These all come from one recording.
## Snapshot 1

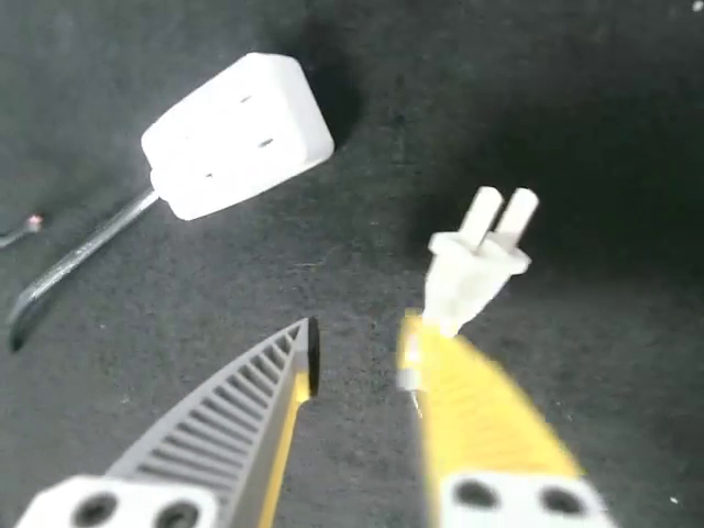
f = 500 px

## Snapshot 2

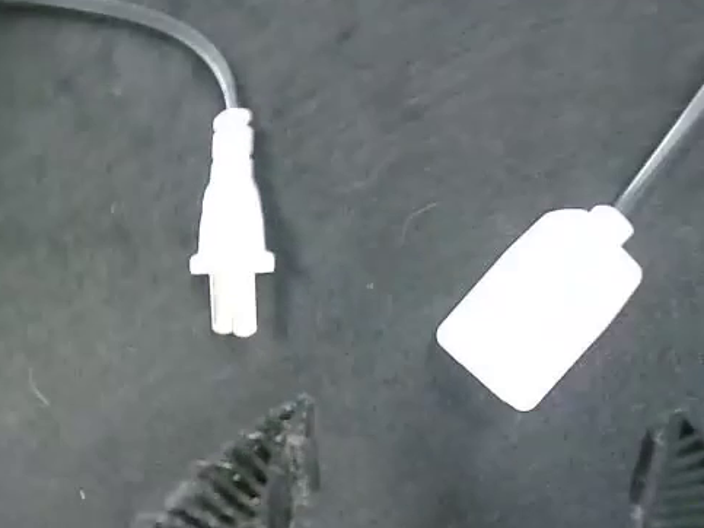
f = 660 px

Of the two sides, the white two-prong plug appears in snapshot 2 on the left.
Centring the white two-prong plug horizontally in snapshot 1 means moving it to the left.
